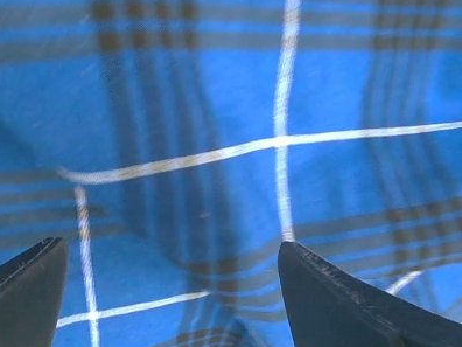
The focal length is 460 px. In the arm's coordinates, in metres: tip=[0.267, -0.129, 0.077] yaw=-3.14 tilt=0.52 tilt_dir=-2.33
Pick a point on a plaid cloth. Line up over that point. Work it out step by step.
Plaid cloth: pixel (177, 91)
Where the gripper would land: (131, 187)
Offset right in the image ~ 0.020 m
Offset up in the image ~ 0.038 m
Image right, in the arm's axes = (cos(yaw), sin(yaw)) = (cos(-3.14), sin(-3.14)) = (-1.000, -0.002)
Image up, in the arm's axes = (-sin(yaw), cos(yaw)) = (0.002, -1.000)
Move = offset right * image right + offset up * image up = 0.020 * (-1.000, -0.002) + 0.038 * (0.002, -1.000) = (-0.020, -0.038) m
Target = tip + move = (0.267, -0.129) + (-0.020, -0.038) = (0.247, -0.167) m
Distance to move = sqrt((-0.020)**2 + (-0.038)**2) = 0.043 m
Already lined up (within 0.02 m)? 0.043 >= 0.02, so no
